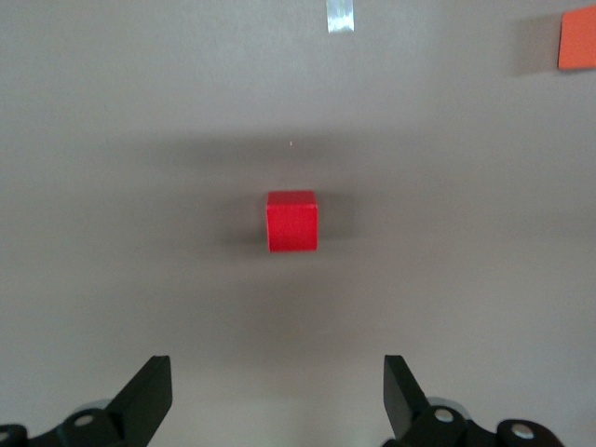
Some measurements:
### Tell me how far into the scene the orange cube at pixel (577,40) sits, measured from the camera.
32.6 centimetres.

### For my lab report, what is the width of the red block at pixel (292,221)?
4.9 centimetres.

